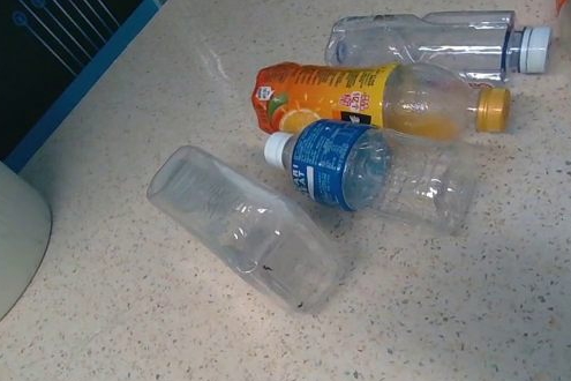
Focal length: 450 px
Trimming the image from the top edge downward, which of the orange juice bottle at (417,99) or the blue-labelled bottle at (411,180) stays visible longer?
Answer:
the blue-labelled bottle
If this image were split down the middle into two tiles, which tile would hold the blue-labelled bottle at (411,180), left or right?
Answer:
right
